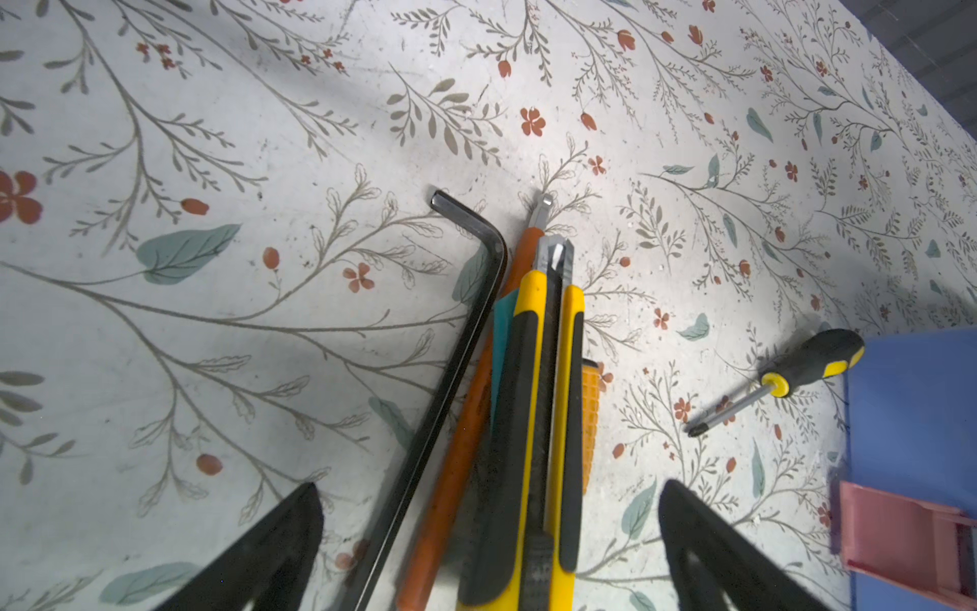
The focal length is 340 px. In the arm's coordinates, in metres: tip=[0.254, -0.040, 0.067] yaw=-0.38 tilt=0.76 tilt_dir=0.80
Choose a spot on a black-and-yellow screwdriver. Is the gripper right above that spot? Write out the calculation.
Black-and-yellow screwdriver: at (832, 351)
Where the gripper would land: (441, 464)
Gap right in the picture: about 0.251 m
Gap up in the picture: about 0.050 m
Picture right, in the arm's axes = (cos(yaw), sin(yaw)) = (cos(-0.38), sin(-0.38)) = (0.929, -0.371)
Picture up, in the arm's axes = (-sin(yaw), cos(yaw)) = (0.371, 0.929)
Move = gap right * picture right + gap up * picture up = 0.251 * (0.929, -0.371) + 0.050 * (0.371, 0.929) = (0.252, -0.047) m
New position = tip + move = (0.254, -0.040) + (0.252, -0.047) = (0.506, -0.087) m
Distance to move = sqrt(0.252^2 + (-0.047)^2) = 0.256 m
Lined up (within 0.02 m)? 0.256 >= 0.02, so no
